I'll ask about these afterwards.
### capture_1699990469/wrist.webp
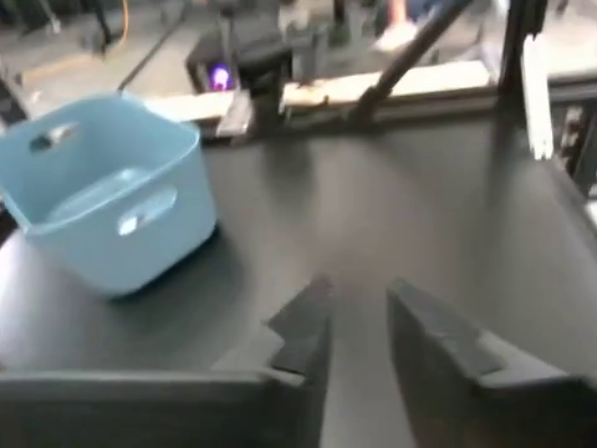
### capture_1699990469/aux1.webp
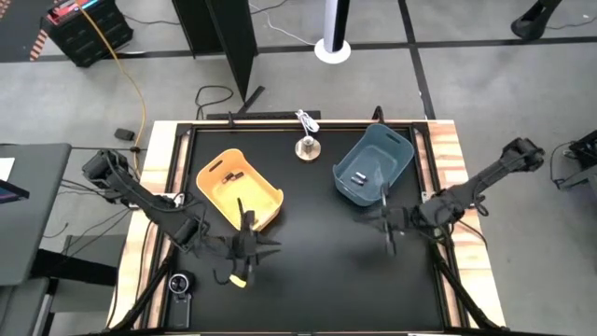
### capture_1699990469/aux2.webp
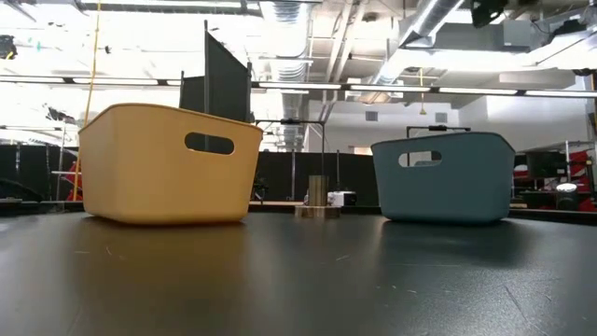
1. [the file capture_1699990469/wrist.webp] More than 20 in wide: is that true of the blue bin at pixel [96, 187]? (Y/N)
N
